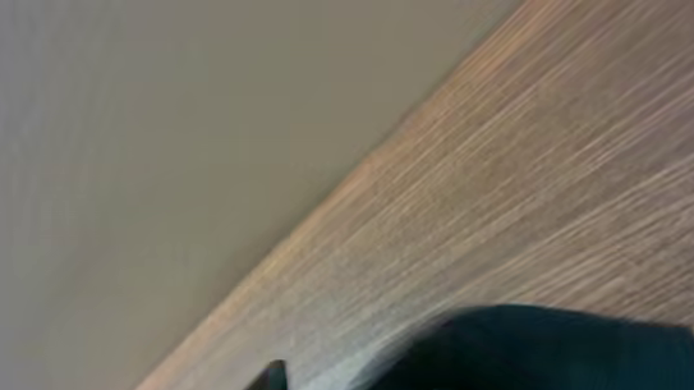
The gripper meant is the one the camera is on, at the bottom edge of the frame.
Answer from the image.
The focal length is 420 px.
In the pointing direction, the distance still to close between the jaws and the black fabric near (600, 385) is 4.0 cm.
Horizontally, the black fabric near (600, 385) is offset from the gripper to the right.
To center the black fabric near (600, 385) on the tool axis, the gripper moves 8.4 cm right and 4.2 cm down.
